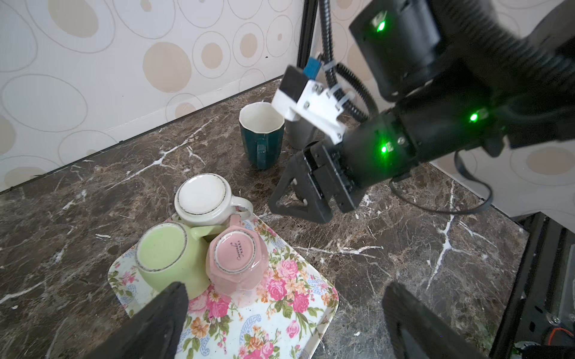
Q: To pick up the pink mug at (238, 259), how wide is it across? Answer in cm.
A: 7.3 cm
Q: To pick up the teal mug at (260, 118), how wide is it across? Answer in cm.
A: 7.6 cm
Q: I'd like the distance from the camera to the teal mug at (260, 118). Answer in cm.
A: 37.7 cm
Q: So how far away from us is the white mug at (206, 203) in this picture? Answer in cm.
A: 29.4 cm
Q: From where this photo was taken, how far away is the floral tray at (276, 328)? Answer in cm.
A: 28.6 cm
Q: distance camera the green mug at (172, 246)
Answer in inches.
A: 9.3 in
